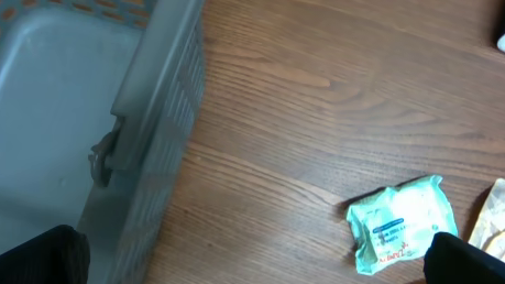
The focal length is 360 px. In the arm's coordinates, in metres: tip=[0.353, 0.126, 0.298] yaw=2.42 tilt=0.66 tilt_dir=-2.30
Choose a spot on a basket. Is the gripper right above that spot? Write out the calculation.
Basket: pixel (10, 88)
Spot straight below the gripper: (248, 208)
Error right in the picture ≈ -0.265 m
Error up in the picture ≈ 0.125 m
Picture right, in the arm's axes = (cos(yaw), sin(yaw)) = (cos(2.42), sin(2.42)) = (-0.751, 0.661)
Picture up, in the arm's axes = (-sin(yaw), cos(yaw)) = (-0.661, -0.751)
Move = error right × picture right + error up × picture up = -0.265 × (-0.751, 0.661) + 0.125 × (-0.661, -0.751) = (0.116, -0.269) m
Target = tip + move = (0.353, 0.126) + (0.116, -0.269) = (0.469, -0.143) m
Length of the move = √(0.116² + (-0.269)²) = 0.293 m
Lined up (within 0.02 m)? 0.293 ≥ 0.02, so no
